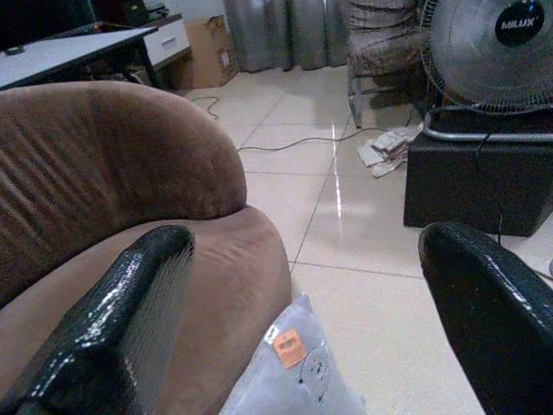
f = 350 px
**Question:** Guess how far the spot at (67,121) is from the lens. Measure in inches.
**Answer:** ~31.4 in.

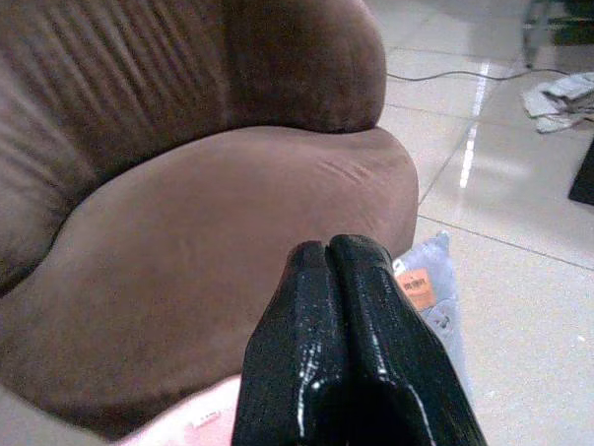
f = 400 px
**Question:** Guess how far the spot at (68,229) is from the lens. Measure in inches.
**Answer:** ~27.4 in.

